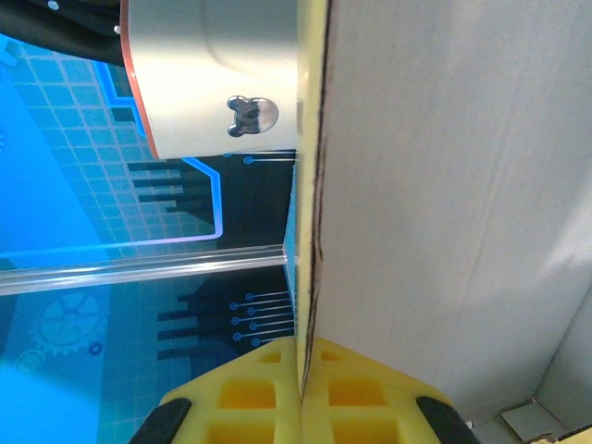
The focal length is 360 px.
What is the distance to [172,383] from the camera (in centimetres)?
73.9

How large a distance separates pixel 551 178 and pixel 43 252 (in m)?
0.92

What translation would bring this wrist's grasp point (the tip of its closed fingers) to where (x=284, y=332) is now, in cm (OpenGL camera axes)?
(-3.1, -21.2, -74.1)

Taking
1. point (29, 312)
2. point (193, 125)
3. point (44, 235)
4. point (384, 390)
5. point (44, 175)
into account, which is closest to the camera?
point (384, 390)

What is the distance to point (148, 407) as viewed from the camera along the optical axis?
708 millimetres

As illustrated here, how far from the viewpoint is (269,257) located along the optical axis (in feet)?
2.98

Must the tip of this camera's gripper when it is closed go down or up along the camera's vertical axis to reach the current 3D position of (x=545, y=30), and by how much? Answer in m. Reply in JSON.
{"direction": "up", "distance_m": 0.076}

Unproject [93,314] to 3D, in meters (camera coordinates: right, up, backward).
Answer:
(-0.452, -0.196, -0.798)

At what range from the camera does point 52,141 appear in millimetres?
558

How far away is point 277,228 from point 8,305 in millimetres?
614

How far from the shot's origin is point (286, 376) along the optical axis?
72 millimetres

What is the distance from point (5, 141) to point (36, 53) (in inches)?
6.80

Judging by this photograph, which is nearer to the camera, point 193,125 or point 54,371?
point 193,125

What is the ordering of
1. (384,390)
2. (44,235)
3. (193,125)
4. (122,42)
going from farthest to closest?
(44,235), (193,125), (122,42), (384,390)

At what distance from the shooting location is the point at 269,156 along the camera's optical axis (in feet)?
2.20

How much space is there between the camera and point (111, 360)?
74.9 centimetres

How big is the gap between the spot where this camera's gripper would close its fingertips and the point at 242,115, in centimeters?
23.2

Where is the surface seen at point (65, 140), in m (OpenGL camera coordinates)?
(-0.362, 0.133, -0.559)

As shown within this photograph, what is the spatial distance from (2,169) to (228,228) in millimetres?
417

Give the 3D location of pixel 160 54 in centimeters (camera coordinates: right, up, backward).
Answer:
(-8.8, 11.0, -23.0)

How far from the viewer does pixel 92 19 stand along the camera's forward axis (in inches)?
10.79

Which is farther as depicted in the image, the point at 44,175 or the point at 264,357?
the point at 44,175

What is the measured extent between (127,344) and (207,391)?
81.8 centimetres

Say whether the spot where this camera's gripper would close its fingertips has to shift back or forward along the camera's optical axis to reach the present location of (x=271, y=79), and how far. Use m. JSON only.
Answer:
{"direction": "forward", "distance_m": 0.169}

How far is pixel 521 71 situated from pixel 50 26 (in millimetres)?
309

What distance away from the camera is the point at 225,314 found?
83.9cm

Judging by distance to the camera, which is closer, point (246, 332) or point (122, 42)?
point (122, 42)
